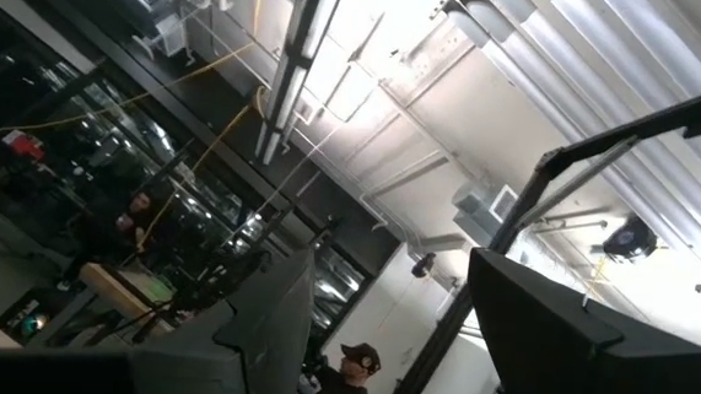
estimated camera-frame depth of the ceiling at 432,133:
3.2 metres
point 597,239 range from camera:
3.2 metres
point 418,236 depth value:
4.7 metres
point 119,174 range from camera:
4.3 metres
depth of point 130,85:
4.4 metres
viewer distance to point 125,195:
4.3 metres
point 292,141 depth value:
4.8 metres
